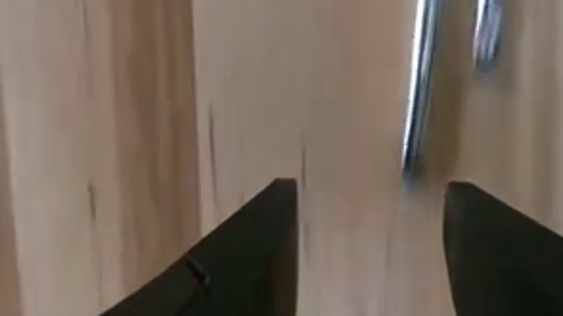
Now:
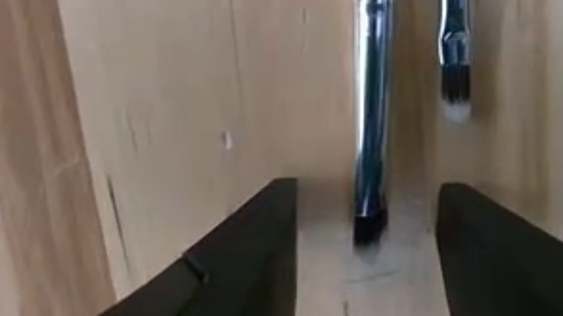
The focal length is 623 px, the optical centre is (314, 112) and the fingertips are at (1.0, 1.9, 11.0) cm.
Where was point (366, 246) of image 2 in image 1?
[413, 183]
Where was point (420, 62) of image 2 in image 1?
[461, 38]
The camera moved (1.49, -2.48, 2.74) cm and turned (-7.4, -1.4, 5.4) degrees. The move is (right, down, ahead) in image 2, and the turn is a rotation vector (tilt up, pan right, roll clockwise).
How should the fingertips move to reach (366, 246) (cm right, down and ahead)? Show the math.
In image 1: (413, 183)
Lens distortion: small
With the camera's turn undone = (413, 183) rotated by (7.4, 1.4, -5.4) degrees = (431, 92)
Shift in y = 92 - 246 = -154 px
Pixels from centre = 92 - 112 = -20 px
Depth = (focal length * move down - pixels from centre * move ahead) / shift = (623 * (-2.48) - (-20) * 2.74) / (-154) = (-1545.04 - (-54.8)) / (-154) = -1490.24 / (-154) = 9.7 cm
Right of the camera = (x - centre x) * depth / focal length = (366 - 314) * 9.7 / 623 = 0.8 cm
Down from the camera = (y - centre y) * depth / focal length = (246 - 112) * 9.7 / 623 = 2.1 cm
From the fingertips = (right, down, depth) - fingertips = (0.8, 2.1, 9.7) - (1.0, 1.9, 11.0) = (-0.2, 0.2, -1.3) cm
Between the fingers? yes
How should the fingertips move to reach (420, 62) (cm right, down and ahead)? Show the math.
In image 1: (461, 38)
Lens distortion: small
With the camera's turn undone = (461, 38) rotated by (7.4, 1.4, -5.4) degrees = (469, -61)
Shift in y = -61 - 62 = -123 px
Pixels from centre = -61 - 112 = -173 px
Depth = (focal length * move down - pixels from centre * move ahead) / shift = (623 * (-2.48) - (-173) * 2.74) / (-123) = (-1545.04 - (-474.02)) / (-123) = -1071.02 / (-123) = 8.7 cm
Right of the camera = (x - centre x) * depth / focal length = (420 - 314) * 8.7 / 623 = 1.5 cm
Down from the camera = (y - centre y) * depth / focal length = (62 - 112) * 8.7 / 623 = -0.7 cm
From the fingertips = (right, down, depth) - fingertips = (1.5, -0.7, 8.7) - (1.0, 1.9, 11.0) = (0.5, -2.6, -2.3) cm
Between the fingers? no
